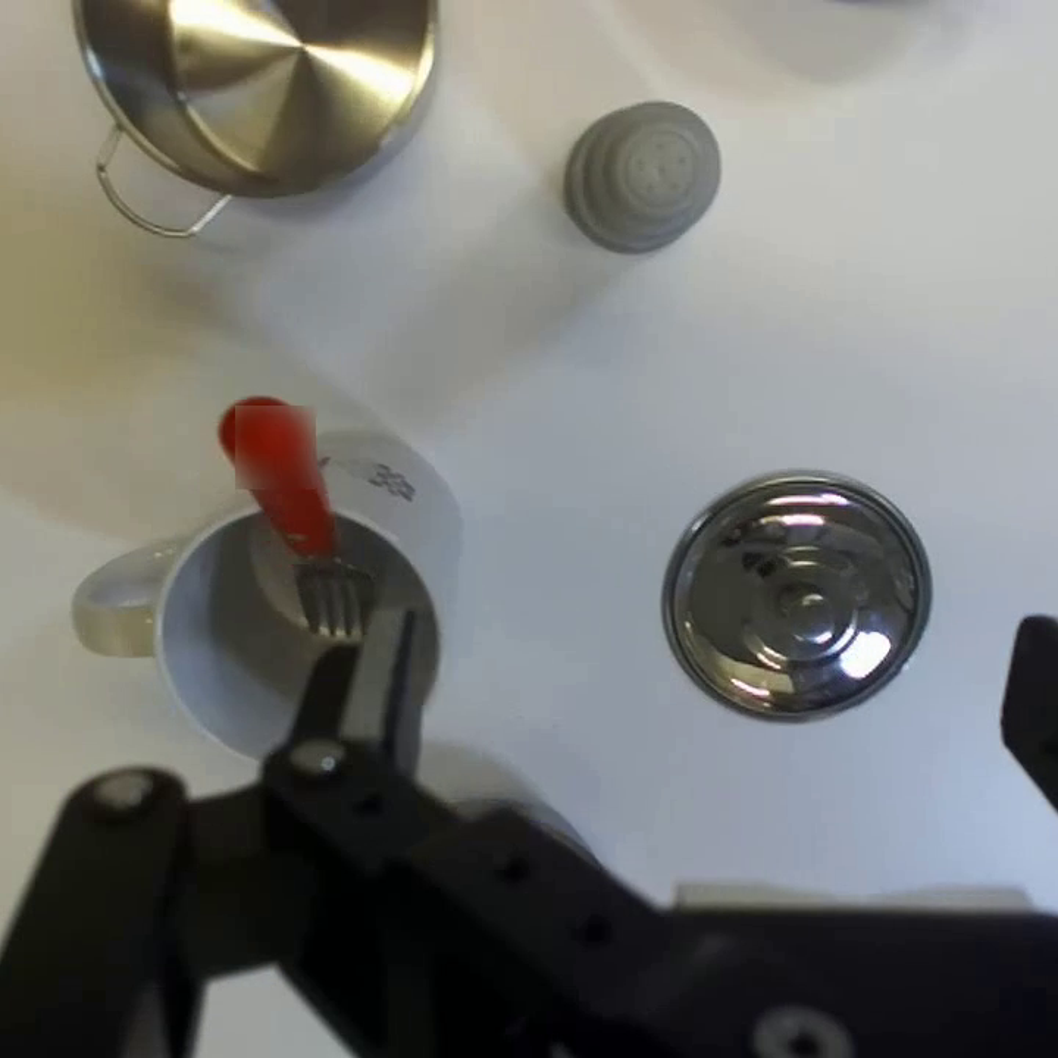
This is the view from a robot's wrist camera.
Calling sorted(objects, key=lambda o: o.y) on pixel coordinates with y pointing down, which is first, the lid or the shaker? the shaker
Sweeping a ruler's edge top-to-bottom across the picture, which object does it meet first, the shaker or the lid? the shaker
Which would need a bigger patch of clear table to be put down, the lid or the shaker? the lid
Would a computed width ratio of the shaker over the lid below one be a mistake? no
